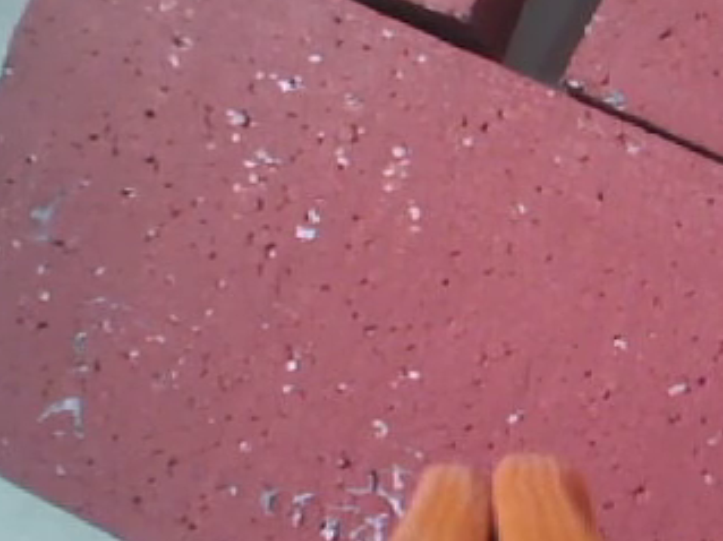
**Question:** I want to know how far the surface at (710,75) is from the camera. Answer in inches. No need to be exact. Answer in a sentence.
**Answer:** The distance from the camera to the surface at (710,75) is 8 inches.

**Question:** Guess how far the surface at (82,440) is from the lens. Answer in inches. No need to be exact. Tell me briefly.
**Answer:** The camera depth at the surface at (82,440) is 9 inches.

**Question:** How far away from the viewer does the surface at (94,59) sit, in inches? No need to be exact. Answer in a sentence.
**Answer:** The camera sees the surface at (94,59) at a depth of 10 inches.

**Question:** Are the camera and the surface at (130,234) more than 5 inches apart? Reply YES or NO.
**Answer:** YES

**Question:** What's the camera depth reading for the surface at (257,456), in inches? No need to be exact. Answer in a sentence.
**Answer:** Looking through the camera, the surface at (257,456) is about 9 inches away.

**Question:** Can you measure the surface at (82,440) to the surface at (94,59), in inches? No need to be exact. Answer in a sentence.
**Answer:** As the crow flies, the surface at (82,440) to the surface at (94,59) is 3 inches.

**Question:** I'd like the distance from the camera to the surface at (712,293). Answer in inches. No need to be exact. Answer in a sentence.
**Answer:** Along the camera's viewing axis, the surface at (712,293) is 8 inches out.

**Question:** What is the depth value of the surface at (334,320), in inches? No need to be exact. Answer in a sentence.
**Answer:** The estimated depth of the surface at (334,320) from the camera is 9 inches.

